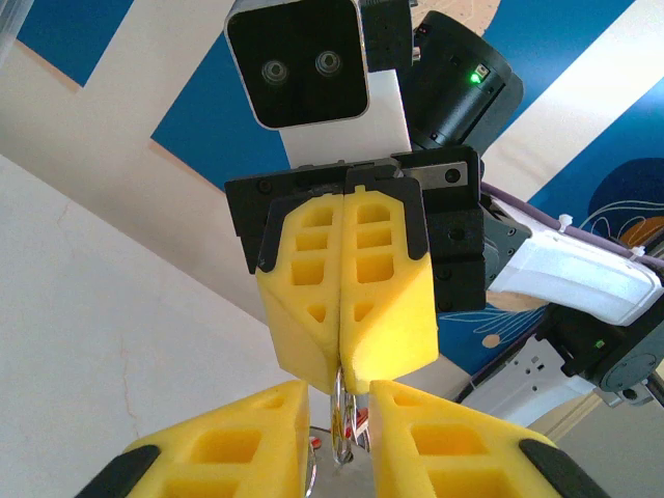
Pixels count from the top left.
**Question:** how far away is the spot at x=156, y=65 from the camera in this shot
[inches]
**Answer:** 23.0 inches

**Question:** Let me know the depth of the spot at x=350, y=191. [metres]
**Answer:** 0.137 metres

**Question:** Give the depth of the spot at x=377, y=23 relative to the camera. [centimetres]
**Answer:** 13.0 centimetres

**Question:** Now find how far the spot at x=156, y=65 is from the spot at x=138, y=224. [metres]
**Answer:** 0.257 metres

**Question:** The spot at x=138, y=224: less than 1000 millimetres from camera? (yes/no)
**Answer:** yes

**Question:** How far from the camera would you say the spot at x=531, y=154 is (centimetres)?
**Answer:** 66.5 centimetres

